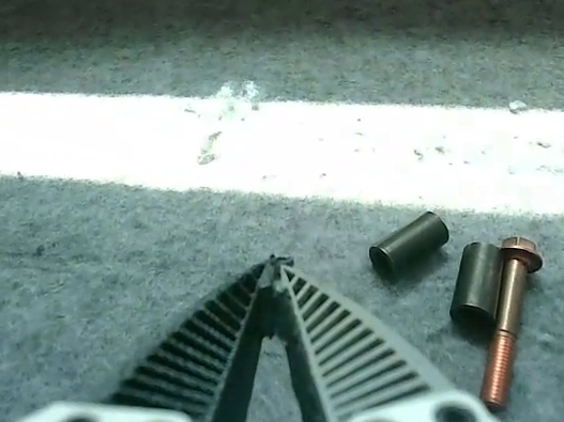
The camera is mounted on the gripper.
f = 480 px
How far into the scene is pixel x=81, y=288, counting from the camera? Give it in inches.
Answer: 8.9
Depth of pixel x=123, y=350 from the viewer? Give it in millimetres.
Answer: 205
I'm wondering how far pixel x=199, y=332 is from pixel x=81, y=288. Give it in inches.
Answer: 5.7
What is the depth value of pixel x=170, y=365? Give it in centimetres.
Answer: 9.2
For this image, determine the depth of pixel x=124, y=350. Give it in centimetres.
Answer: 20.5
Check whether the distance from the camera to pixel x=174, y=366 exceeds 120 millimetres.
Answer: no
